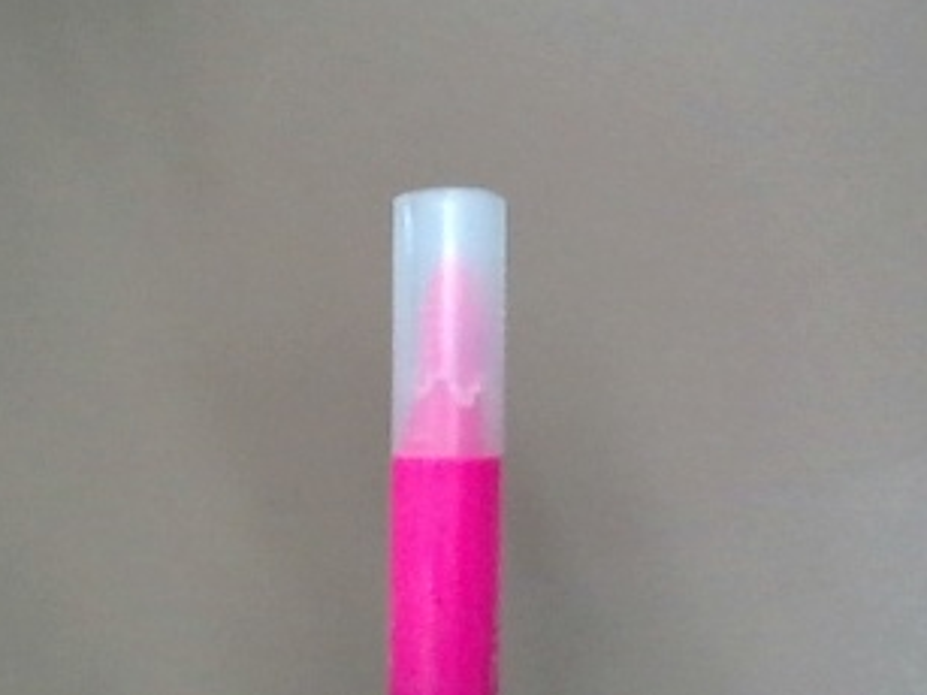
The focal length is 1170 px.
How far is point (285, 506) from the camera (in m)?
0.405
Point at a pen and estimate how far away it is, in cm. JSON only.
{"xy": [445, 430], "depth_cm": 14.7}
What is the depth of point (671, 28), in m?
0.362
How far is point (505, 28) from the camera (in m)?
0.365
